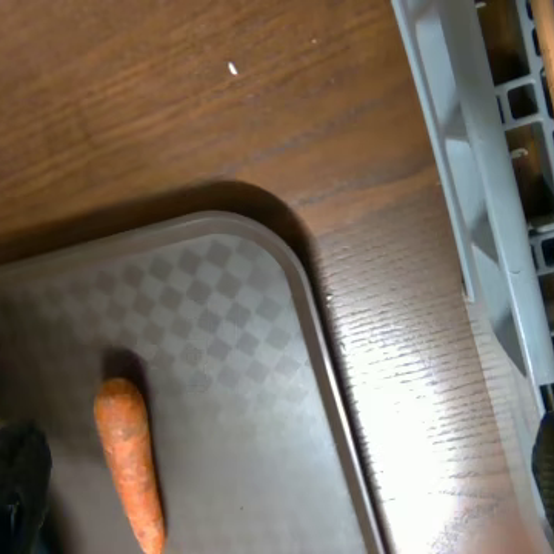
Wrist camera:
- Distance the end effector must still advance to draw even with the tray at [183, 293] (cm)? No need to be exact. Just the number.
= 18
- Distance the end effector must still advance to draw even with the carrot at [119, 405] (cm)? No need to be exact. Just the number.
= 15
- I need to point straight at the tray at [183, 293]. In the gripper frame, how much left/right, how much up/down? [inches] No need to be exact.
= left 2; down 2
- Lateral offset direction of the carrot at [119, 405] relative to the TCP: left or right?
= left
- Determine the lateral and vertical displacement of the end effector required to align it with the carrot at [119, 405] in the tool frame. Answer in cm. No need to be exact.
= left 9; down 11
